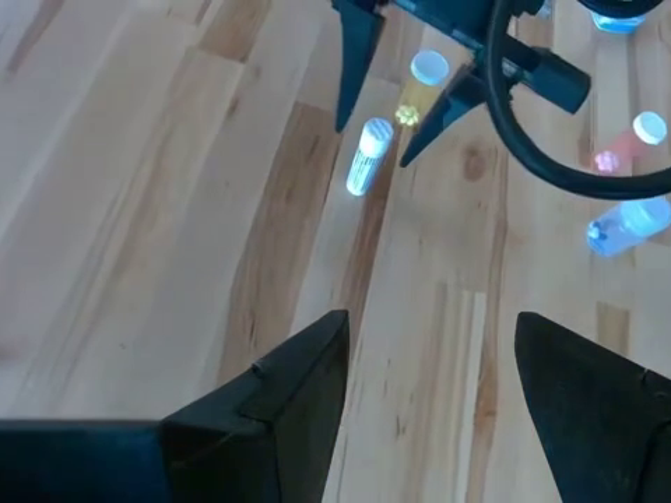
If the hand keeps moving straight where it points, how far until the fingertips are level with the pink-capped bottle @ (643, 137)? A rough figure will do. ~11 inches
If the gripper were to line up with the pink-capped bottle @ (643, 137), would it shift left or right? right
